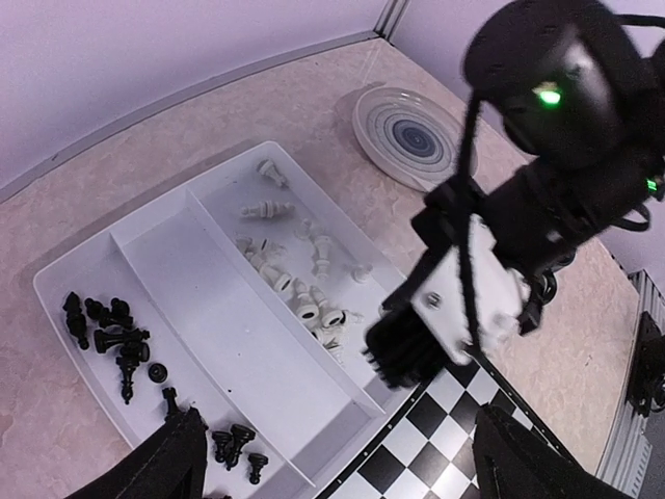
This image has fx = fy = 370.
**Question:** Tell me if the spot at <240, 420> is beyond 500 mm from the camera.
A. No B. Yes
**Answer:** A. No

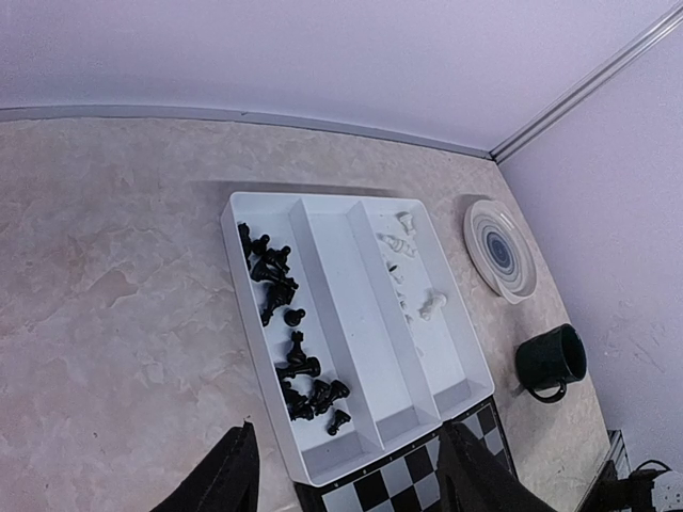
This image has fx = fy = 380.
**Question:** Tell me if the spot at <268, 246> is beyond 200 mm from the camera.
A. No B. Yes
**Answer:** B. Yes

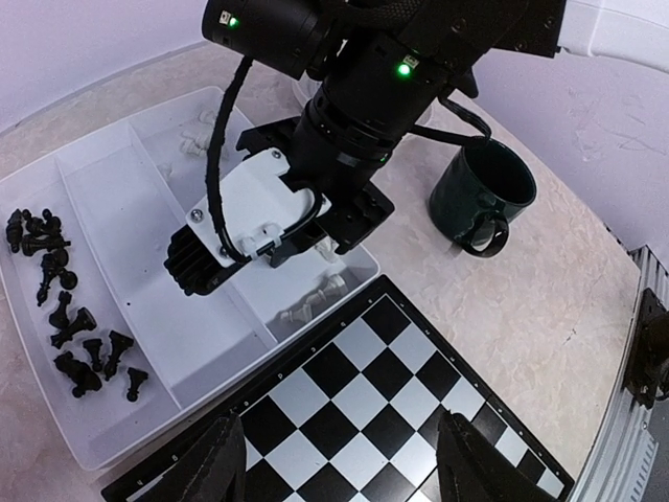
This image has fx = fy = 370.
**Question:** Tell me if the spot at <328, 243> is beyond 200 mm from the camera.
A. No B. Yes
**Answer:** B. Yes

